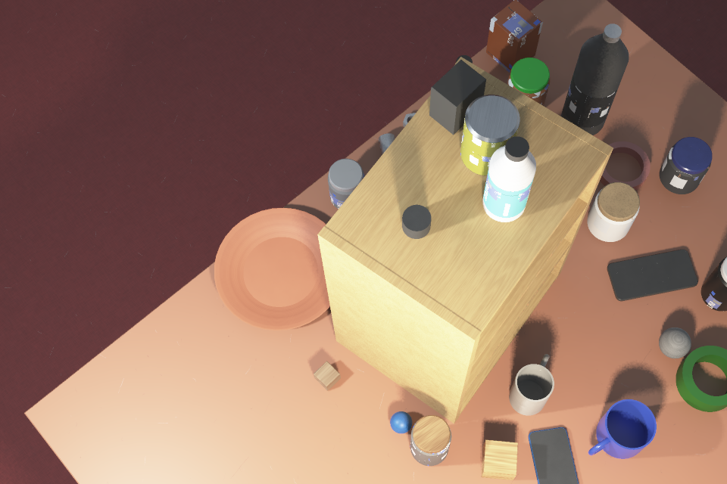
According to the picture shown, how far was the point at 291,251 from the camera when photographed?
2.014 meters

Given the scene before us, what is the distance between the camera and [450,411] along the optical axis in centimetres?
182.4

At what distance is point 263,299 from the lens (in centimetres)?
197.9

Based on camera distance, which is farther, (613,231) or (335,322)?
(613,231)

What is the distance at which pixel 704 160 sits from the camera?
195.5 cm

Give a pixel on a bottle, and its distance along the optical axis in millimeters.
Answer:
(509, 181), 1355 millimeters

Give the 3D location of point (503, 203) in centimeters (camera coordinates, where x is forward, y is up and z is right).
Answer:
(141.4, 5.2, 18.9)

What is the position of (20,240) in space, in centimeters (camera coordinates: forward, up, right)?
(275.8, 0.3, -90.4)

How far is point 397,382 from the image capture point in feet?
6.234

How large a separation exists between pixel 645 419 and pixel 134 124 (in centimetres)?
166.4

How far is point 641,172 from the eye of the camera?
2062mm

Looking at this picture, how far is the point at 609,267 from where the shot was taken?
1.980 meters

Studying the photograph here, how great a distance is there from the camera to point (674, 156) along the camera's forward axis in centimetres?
196.1

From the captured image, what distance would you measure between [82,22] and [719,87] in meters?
1.807

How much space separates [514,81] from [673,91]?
0.353 metres

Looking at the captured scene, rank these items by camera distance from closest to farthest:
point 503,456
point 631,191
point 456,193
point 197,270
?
point 456,193
point 503,456
point 631,191
point 197,270

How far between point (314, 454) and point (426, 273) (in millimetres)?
570

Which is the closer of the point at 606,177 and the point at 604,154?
the point at 604,154

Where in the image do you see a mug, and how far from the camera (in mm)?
(531, 388), 1900 mm
